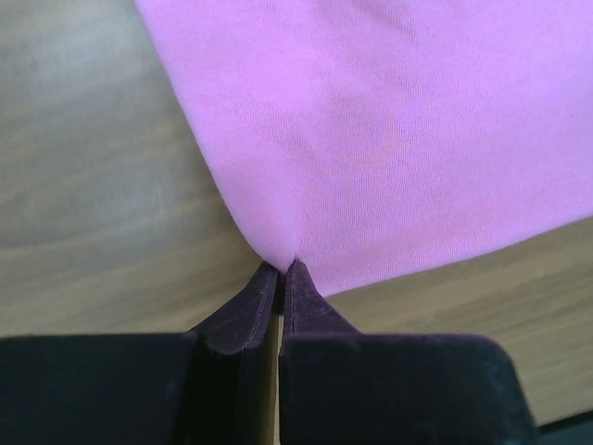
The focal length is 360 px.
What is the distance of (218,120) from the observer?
0.120 meters

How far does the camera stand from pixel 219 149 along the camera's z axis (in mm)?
125

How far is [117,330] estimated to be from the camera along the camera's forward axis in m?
0.158

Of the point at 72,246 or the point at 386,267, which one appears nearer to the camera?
the point at 72,246

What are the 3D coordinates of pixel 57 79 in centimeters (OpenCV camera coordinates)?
(-7.4, -4.5, 11.0)

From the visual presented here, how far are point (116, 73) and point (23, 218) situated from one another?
0.209 ft

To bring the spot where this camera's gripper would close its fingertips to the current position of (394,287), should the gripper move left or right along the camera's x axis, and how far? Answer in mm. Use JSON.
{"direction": "right", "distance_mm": 51}

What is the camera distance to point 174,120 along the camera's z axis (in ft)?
0.396

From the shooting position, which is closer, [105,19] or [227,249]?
[105,19]

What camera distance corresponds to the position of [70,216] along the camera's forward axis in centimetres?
13.1

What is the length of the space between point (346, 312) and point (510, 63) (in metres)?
0.121

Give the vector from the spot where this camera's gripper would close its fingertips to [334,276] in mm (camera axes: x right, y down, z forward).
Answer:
(21, 5, 5)

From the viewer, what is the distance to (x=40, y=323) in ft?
0.495

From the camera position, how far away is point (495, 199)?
0.491 ft

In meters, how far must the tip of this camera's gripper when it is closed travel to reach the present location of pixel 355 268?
0.030

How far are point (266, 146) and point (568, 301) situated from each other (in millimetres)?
184

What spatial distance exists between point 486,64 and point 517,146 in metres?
0.036

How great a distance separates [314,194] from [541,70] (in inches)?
3.64

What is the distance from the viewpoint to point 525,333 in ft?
0.659

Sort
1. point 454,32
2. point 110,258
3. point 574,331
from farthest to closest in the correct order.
point 574,331 > point 110,258 > point 454,32

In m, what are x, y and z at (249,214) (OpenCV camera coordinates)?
(-0.019, -0.005, 0.137)

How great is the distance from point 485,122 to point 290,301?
0.100 meters

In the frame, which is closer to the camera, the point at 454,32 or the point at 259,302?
the point at 259,302

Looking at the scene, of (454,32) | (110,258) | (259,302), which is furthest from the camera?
(110,258)

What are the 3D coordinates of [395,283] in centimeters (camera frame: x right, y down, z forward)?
(4.5, 2.6, 16.9)

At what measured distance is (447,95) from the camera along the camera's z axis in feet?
0.419

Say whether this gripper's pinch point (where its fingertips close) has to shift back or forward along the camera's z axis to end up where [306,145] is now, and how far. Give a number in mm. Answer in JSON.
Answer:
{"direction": "back", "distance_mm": 21}
